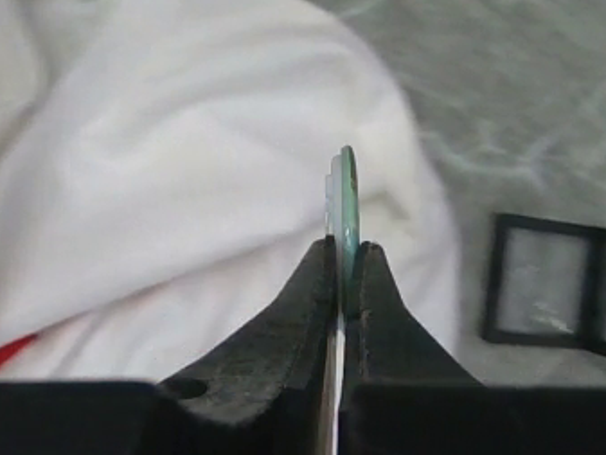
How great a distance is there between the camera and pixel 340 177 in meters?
0.156

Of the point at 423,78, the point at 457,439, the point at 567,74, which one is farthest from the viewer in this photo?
the point at 567,74

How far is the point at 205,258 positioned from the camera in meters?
0.299

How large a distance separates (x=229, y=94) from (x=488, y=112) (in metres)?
0.146

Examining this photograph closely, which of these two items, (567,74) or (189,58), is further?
(567,74)

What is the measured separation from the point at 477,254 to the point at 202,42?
182 millimetres

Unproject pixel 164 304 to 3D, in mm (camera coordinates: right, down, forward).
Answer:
(-60, 33, 323)

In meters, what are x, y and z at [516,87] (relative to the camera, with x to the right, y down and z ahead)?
(0.118, -0.078, 0.378)

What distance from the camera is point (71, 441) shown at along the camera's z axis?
0.114 feet

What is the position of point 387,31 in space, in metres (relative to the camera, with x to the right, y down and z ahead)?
(0.043, -0.101, 0.355)

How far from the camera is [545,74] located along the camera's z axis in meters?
0.382

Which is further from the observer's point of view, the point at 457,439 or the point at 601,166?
the point at 601,166

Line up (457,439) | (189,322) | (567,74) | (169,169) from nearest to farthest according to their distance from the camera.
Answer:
(457,439) → (169,169) → (189,322) → (567,74)

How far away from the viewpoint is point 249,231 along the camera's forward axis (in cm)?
29.8

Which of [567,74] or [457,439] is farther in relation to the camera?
[567,74]

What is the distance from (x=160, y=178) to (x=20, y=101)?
63 millimetres

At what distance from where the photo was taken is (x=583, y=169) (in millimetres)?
394

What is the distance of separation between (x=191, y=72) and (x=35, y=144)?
7.0 centimetres

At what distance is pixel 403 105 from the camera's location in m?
0.328

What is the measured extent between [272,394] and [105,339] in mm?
259

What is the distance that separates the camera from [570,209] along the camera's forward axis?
1.291 ft

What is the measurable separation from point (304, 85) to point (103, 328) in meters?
0.138

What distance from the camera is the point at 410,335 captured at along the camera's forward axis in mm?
94
